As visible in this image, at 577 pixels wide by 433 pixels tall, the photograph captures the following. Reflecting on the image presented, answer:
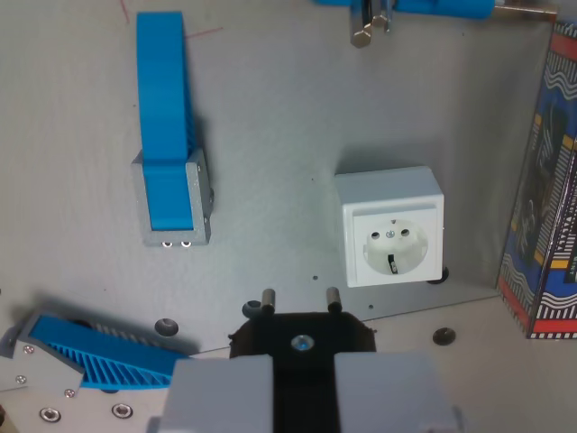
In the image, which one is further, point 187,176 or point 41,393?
point 41,393

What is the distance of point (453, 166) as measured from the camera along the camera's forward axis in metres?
0.37

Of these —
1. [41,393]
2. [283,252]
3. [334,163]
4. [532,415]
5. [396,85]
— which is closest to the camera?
[396,85]

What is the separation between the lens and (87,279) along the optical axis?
1.325 ft

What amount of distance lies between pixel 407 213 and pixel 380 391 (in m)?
0.24

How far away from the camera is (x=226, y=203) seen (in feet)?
1.24

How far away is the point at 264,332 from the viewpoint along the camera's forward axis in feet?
0.39

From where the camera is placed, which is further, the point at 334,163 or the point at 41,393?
the point at 41,393

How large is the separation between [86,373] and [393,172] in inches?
10.47

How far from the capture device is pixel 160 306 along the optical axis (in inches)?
16.41

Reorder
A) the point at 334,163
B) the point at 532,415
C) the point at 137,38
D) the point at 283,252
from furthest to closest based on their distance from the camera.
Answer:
1. the point at 532,415
2. the point at 283,252
3. the point at 334,163
4. the point at 137,38

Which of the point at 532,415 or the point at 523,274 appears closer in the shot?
the point at 523,274

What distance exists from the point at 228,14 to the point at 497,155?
19.5cm

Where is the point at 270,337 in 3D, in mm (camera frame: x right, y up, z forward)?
(-5, -25, 116)

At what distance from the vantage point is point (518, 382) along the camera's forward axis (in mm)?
462

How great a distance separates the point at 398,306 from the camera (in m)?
0.42

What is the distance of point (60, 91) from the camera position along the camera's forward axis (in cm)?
33.9

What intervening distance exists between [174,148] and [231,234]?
0.09m

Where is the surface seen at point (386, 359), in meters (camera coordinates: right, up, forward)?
(0.018, -0.027, 0.106)

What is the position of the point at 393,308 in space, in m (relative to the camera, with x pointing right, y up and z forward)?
(0.079, -0.068, 0.423)

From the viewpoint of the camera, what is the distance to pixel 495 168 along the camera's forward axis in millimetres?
369

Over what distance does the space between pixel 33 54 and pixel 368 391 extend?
313 millimetres

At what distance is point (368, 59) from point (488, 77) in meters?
0.08
